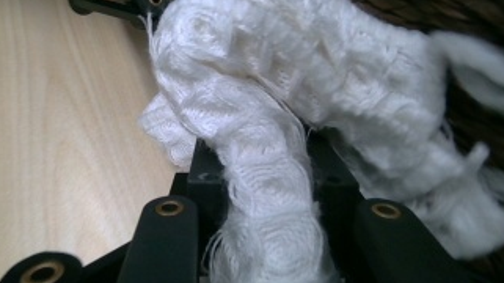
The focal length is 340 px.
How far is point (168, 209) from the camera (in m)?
0.07
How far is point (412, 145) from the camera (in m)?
0.08
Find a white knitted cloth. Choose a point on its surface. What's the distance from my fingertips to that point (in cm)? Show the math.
Where the fingertips would meet: pixel (251, 148), depth ~ 11.2 cm
White knitted cloth: pixel (277, 58), depth ~ 8.5 cm
Forward = object depth - fingertip depth = 8.5 - 11.2 = -2.7 cm
Right of the fingertips ~ 0.4 cm
Down from the fingertips ~ -2.4 cm
Straight-line distance = sqrt(forward**2 + right**2 + down**2) = sqrt((-2.7)**2 + 0.4**2 + (-2.4)**2) = 3.6 cm
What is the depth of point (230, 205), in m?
0.08
